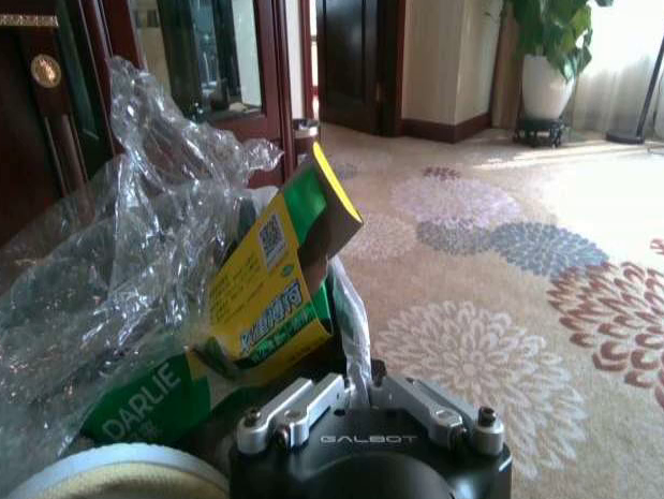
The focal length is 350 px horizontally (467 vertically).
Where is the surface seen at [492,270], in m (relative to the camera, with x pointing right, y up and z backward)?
(0.510, -0.051, -1.095)

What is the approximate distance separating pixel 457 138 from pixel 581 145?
782 millimetres

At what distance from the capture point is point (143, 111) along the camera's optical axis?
167 mm

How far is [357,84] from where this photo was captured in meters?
2.66

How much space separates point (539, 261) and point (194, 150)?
121.0 cm

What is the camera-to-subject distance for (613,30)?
230.5cm

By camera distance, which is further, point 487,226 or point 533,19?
point 533,19

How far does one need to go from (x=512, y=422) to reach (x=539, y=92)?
2031mm

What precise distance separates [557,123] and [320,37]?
1.81 m

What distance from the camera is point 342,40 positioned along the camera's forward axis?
2.68m

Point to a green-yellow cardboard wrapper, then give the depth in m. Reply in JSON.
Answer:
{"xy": [274, 284], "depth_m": 0.170}

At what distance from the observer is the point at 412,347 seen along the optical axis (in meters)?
0.85

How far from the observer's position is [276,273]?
0.551ft

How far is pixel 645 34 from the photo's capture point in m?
2.21

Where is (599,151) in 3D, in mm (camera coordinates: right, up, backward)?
(1639, 450, -2096)

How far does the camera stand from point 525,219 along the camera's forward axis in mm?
1387

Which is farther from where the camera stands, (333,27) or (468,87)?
(333,27)

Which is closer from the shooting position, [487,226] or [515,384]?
[515,384]
